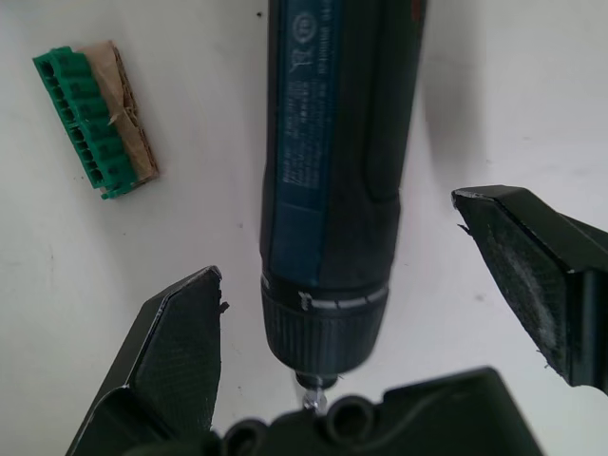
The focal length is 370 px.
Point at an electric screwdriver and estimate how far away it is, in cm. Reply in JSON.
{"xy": [343, 56], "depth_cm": 7.5}
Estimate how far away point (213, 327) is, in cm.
10.0
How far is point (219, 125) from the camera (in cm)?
11.5
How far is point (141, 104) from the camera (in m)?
0.120
